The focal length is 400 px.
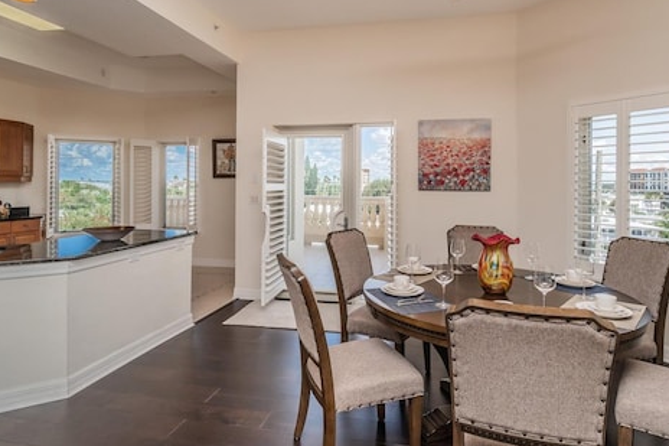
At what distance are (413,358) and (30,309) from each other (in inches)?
105

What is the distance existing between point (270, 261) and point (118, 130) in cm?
414

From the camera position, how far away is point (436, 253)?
14.6ft

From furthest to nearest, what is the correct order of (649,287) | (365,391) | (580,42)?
1. (580,42)
2. (649,287)
3. (365,391)

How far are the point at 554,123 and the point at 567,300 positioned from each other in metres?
2.38

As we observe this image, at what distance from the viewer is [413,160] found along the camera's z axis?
174 inches

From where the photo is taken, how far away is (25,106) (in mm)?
5997

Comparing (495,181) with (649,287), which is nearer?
(649,287)

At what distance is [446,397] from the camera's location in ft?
8.66

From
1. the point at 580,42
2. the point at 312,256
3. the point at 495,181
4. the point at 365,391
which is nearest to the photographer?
the point at 365,391

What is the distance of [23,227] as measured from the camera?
5.67 meters

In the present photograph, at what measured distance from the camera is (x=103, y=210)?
6827 mm

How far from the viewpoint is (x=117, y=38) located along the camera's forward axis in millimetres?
4029

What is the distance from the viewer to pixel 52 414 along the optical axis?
260 cm

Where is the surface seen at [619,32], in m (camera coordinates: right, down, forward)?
(2.48, -1.66, 3.17)

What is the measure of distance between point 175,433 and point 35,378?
109 cm

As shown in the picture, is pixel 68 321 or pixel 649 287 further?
pixel 68 321

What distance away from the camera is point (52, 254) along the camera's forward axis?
280 centimetres

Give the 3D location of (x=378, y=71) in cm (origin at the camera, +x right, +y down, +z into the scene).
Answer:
(52, -175, 442)

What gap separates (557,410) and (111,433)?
7.63 ft

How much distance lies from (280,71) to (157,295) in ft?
9.28

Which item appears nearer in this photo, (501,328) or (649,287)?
(501,328)

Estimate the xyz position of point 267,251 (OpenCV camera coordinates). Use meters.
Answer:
(-0.73, 0.31, 4.51)
